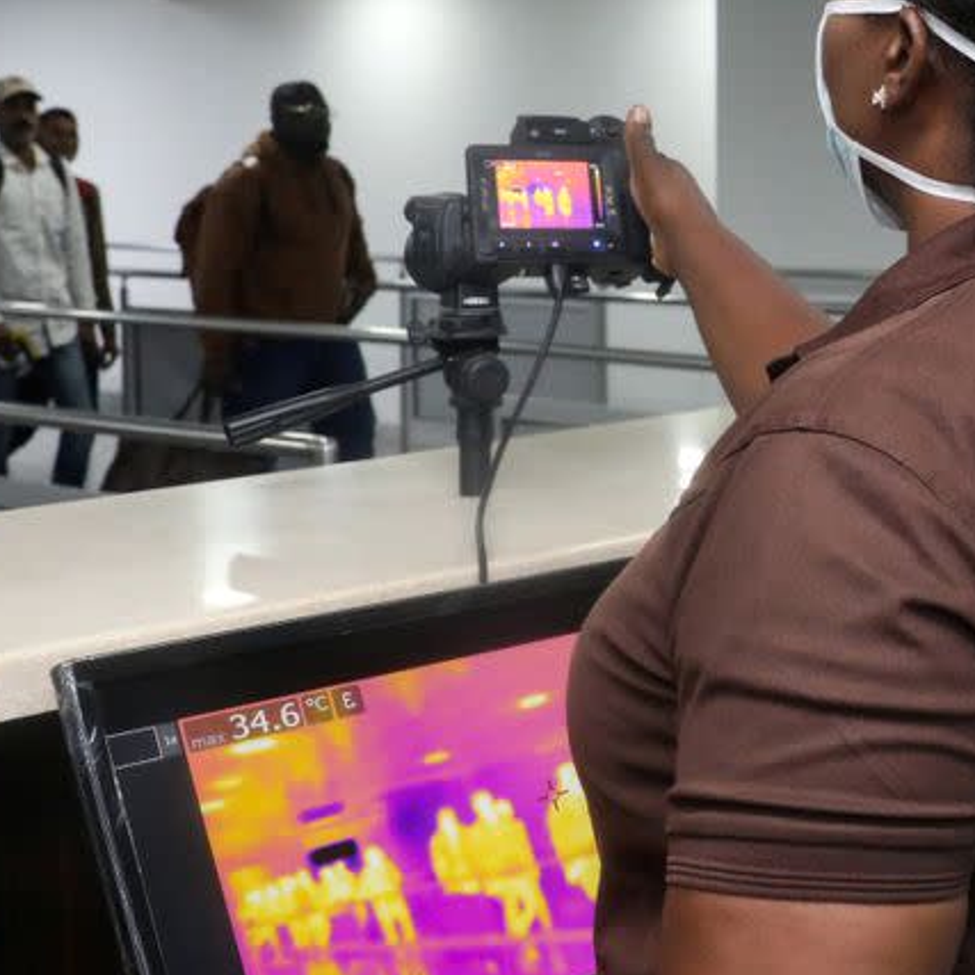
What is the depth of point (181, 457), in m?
4.41
